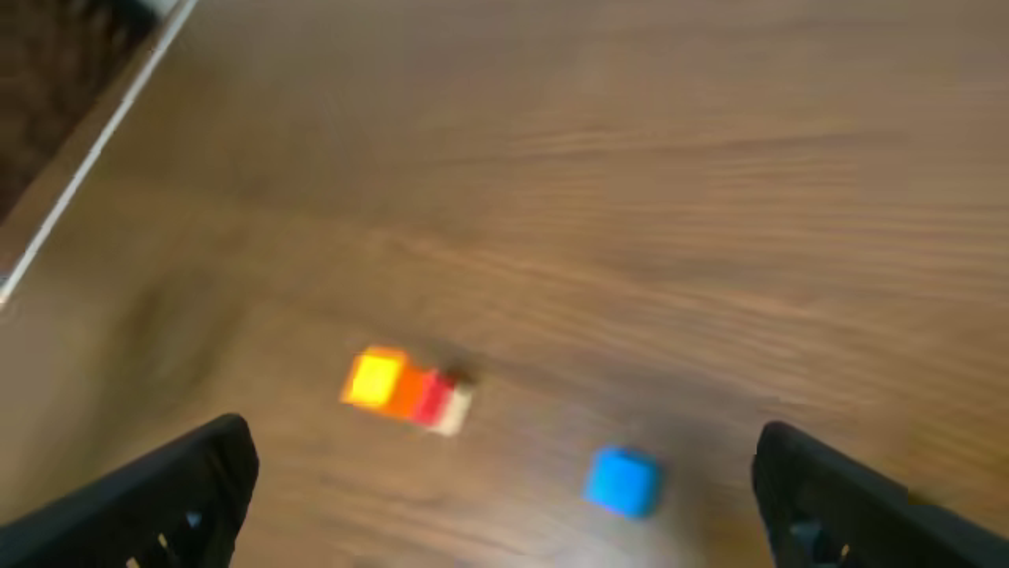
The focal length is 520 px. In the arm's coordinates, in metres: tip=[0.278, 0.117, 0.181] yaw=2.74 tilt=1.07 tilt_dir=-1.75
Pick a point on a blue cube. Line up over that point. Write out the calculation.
Blue cube: at (625, 475)
Where the gripper would land: (649, 538)
Error right in the picture ≈ -0.005 m
Error up in the picture ≈ 0.025 m
Picture right, in the arm's axes = (cos(yaw), sin(yaw)) = (cos(2.74), sin(2.74)) = (-0.920, 0.391)
Picture up, in the arm's axes = (-sin(yaw), cos(yaw)) = (-0.391, -0.920)
Move = error right × picture right + error up × picture up = -0.005 × (-0.920, 0.391) + 0.025 × (-0.391, -0.920) = (-0.005, -0.025) m
New position = tip + move = (0.278, 0.117) + (-0.005, -0.025) = (0.273, 0.092) m
Distance to move = √((-0.005)² + (-0.025)²) = 0.025 m
Already lined up (within 0.02 m)? 0.025 ≥ 0.02, so no
